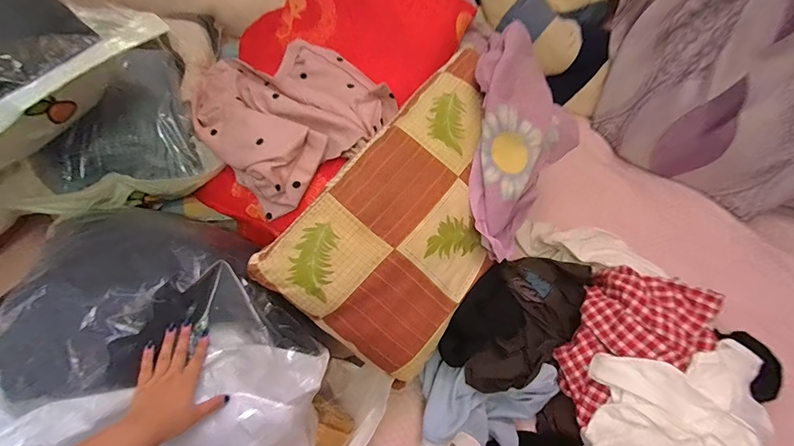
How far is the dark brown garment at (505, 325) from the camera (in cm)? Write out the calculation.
Endpoints: (585, 265), (472, 388)
Actual span ≈ 31.4 cm
Span in the image = √((585 - 472)² + (388 - 265)²) = 167 px
Focal length ≈ 390 px
Depth = focal length · actual span / span in the image = 390 · 31.4 / 167 = 73.3 cm
